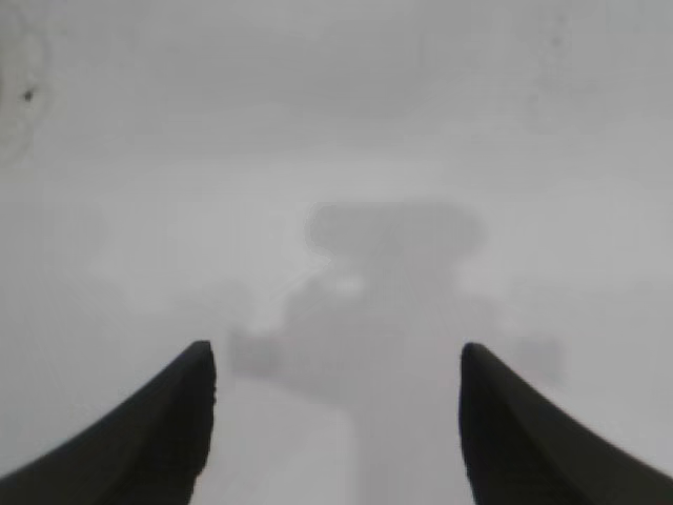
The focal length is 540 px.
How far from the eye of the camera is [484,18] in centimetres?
27.6

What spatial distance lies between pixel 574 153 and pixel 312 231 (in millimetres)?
136

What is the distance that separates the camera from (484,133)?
27.4 centimetres

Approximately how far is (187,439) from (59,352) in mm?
228

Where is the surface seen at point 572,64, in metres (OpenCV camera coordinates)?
(0.116, -0.088, 0.271)

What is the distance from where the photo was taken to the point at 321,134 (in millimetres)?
283

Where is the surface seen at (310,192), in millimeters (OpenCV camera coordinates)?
(-15, -26, 282)

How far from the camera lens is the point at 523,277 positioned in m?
0.268

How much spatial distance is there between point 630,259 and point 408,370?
0.395ft

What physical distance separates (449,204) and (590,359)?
10.1 centimetres

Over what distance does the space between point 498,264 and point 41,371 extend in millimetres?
248

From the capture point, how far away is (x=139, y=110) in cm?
29.5

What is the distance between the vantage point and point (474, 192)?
0.895 ft

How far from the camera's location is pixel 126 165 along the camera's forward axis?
0.294 m

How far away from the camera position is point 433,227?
0.900ft

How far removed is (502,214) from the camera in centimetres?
27.1

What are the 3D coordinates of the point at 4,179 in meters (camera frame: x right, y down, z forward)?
(-0.186, -0.034, 0.302)
